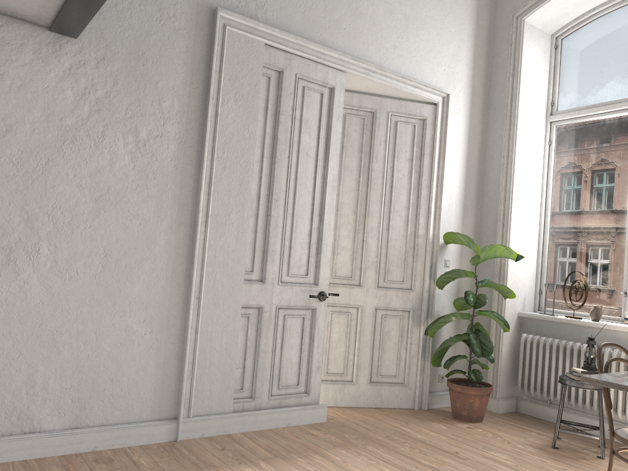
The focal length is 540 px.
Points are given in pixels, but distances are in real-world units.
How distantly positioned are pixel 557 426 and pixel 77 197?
12.3 ft

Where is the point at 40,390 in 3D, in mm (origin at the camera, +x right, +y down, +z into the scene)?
(-1576, 866, 3138)

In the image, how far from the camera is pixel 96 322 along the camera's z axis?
3314 millimetres

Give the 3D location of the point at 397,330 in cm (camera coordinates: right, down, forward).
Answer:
(76, 82, 494)

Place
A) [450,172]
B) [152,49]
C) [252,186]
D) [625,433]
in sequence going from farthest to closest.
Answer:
[450,172]
[252,186]
[152,49]
[625,433]

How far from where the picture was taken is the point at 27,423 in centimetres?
310

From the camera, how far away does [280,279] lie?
13.5 ft

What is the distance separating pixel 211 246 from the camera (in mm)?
3748

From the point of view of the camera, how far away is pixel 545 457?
3880mm

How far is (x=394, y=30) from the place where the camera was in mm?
4722

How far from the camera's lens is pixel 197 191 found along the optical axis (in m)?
3.69

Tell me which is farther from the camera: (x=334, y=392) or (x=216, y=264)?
(x=334, y=392)

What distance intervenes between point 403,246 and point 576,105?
2.20 meters

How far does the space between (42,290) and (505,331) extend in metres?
3.61

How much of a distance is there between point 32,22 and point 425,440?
3762mm

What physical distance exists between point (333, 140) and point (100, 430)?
2.66 metres

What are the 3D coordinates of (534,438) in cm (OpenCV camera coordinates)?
(175, 158, 431)

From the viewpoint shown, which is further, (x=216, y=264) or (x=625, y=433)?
(x=216, y=264)

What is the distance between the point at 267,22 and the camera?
399cm

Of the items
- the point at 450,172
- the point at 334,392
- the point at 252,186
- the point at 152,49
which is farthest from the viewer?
the point at 450,172

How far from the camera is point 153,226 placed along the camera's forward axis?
351 cm

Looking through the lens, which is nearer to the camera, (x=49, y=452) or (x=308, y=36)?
(x=49, y=452)

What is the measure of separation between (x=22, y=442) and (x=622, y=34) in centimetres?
570
